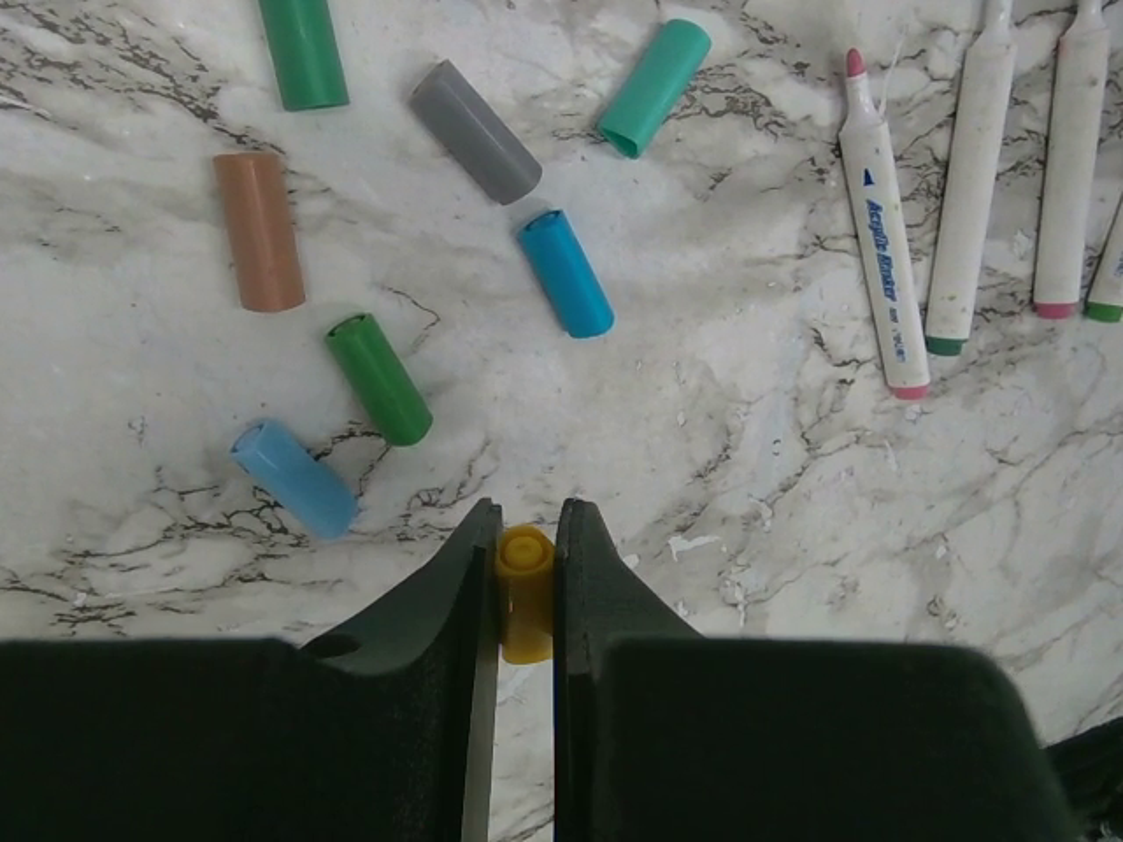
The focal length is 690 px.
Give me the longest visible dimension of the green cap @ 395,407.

0.032 metres.

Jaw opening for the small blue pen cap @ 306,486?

0.012 metres.

